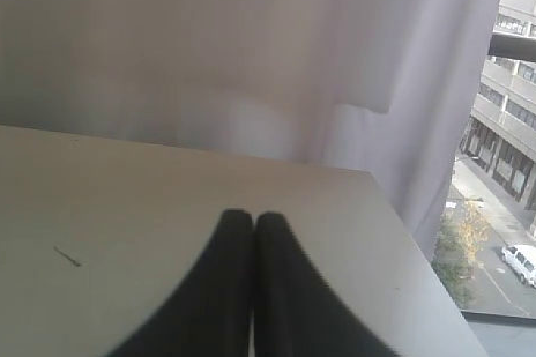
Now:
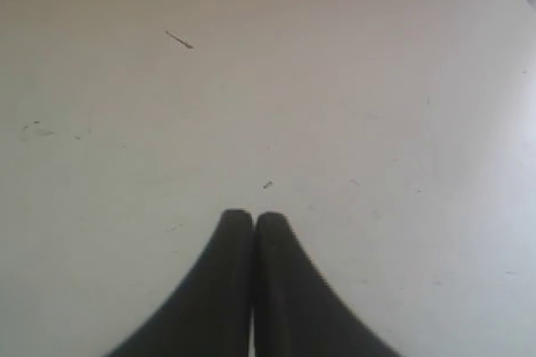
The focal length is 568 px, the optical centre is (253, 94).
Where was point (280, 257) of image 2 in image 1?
on the gripper
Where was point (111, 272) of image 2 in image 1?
out of view
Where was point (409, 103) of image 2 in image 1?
hidden
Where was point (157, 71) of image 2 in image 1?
[40, 294]
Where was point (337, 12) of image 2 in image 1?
hidden
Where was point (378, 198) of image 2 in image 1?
out of view
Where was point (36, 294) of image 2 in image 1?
out of view
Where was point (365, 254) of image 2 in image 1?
out of view
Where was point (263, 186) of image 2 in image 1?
out of view
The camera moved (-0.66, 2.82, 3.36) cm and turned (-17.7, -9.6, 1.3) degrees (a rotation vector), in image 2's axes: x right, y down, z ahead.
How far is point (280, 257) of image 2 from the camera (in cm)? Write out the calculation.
Same point in image 1: it moves with the camera, so can't triangulate
Depth by eye ≈ 9.4 cm
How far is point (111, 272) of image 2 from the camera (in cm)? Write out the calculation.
Same point in image 1: out of view, so can't triangulate
Depth by eye ≈ 28.5 cm
